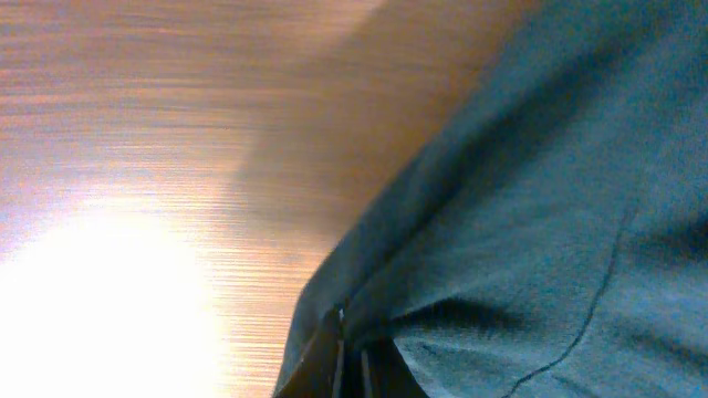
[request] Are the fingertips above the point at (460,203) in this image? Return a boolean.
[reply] false
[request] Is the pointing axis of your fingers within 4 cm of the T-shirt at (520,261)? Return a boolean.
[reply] false
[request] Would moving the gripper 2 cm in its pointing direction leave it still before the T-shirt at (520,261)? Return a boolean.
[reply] true
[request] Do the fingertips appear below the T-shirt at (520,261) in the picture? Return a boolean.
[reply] true
